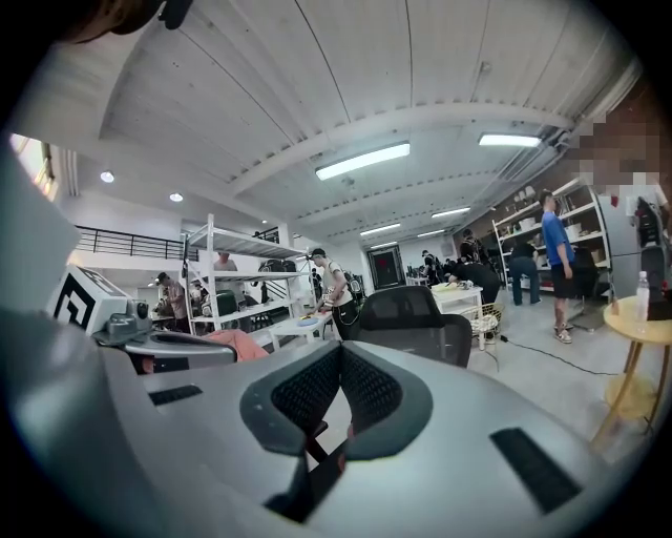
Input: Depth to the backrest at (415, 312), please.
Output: 0.60 metres
